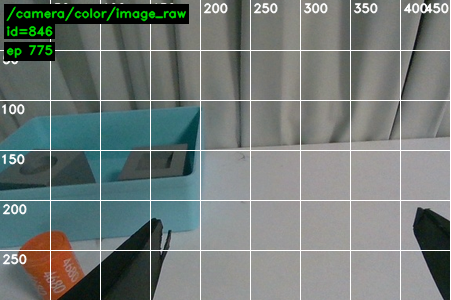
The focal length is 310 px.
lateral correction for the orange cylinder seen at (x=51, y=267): left
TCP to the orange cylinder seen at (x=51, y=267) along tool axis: 146 mm
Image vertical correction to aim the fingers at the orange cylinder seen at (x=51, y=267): down
